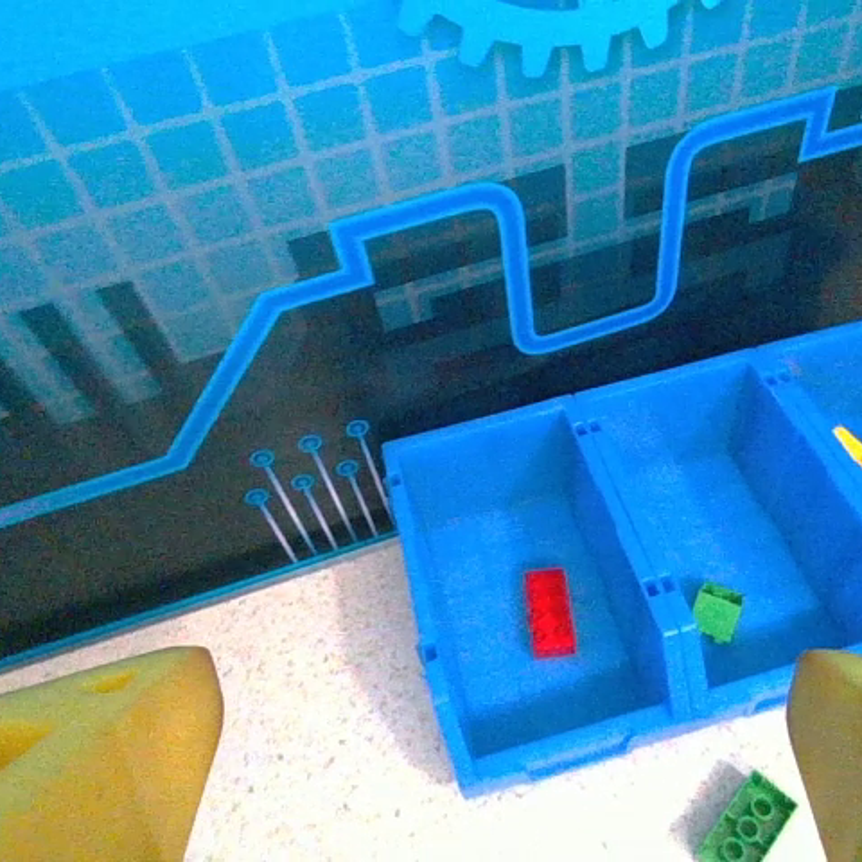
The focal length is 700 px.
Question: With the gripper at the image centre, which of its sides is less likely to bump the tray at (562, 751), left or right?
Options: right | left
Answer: left

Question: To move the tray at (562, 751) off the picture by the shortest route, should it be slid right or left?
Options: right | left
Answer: right

